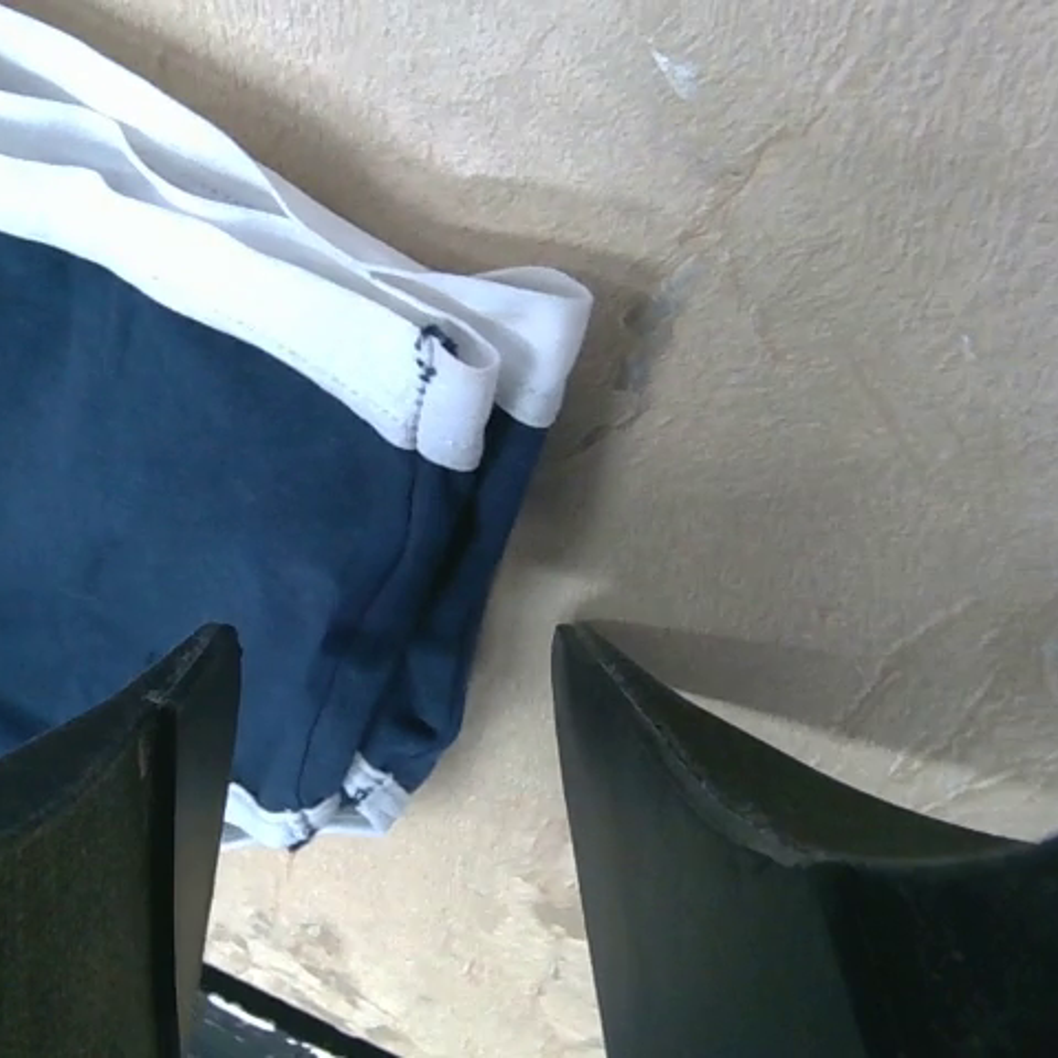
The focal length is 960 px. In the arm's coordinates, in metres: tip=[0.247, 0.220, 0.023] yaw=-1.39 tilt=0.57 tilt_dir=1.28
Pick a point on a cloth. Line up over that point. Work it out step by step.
Cloth: at (177, 419)
Where the gripper would land: (401, 635)
Error right in the image ~ -0.043 m
Error up in the image ~ 0.026 m
Image right, in the arm's axes = (cos(yaw), sin(yaw)) = (cos(-1.39), sin(-1.39)) = (0.180, -0.984)
Image up, in the arm's axes = (-sin(yaw), cos(yaw)) = (0.984, 0.180)
Move = error right * image right + error up * image up = -0.043 * (0.180, -0.984) + 0.026 * (0.984, 0.180) = (0.018, 0.047) m
Target = tip + move = (0.247, 0.220) + (0.018, 0.047) = (0.265, 0.267) m
Length of the move = sqrt(0.018**2 + 0.047**2) = 0.050 m
Lined up already (within 0.02 m)? 0.050 >= 0.02, so no
